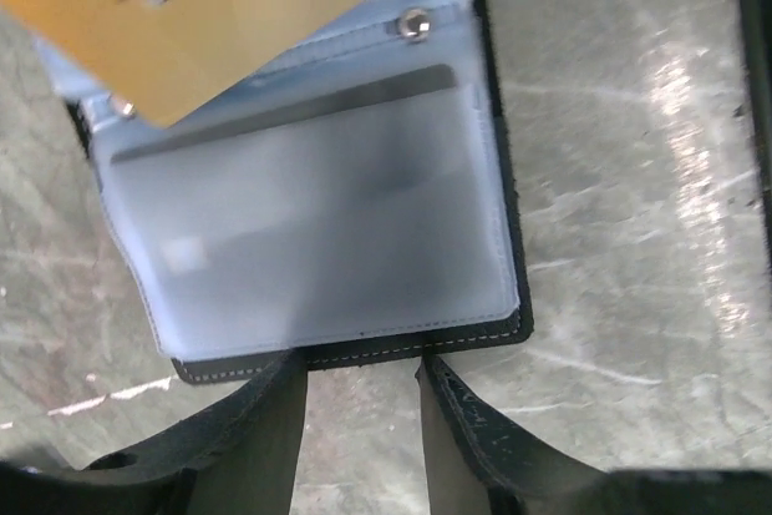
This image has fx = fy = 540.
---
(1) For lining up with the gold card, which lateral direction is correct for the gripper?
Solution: left
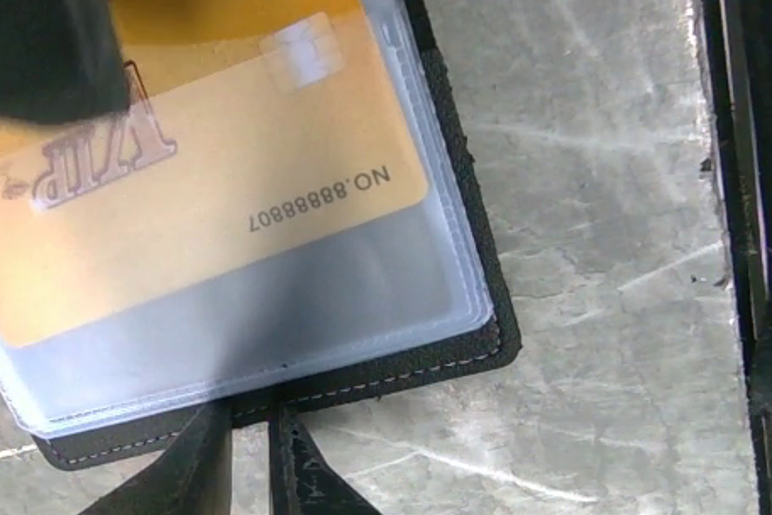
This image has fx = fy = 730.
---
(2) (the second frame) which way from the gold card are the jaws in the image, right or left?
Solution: right
